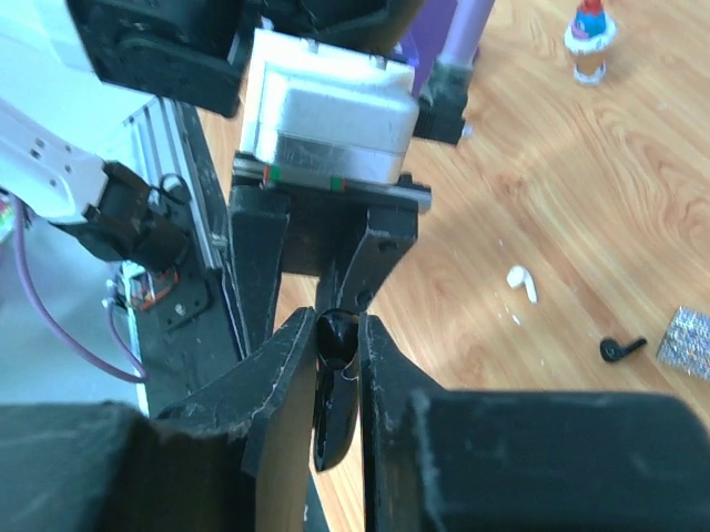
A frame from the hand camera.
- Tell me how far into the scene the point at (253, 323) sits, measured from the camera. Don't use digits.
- Twenty centimetres.
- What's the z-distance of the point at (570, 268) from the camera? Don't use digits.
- Thirty-eight centimetres.
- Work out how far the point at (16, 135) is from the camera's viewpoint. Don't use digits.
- Thirty-eight centimetres.
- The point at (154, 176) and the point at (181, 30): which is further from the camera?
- The point at (154, 176).
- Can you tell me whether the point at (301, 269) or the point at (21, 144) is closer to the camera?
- The point at (301, 269).
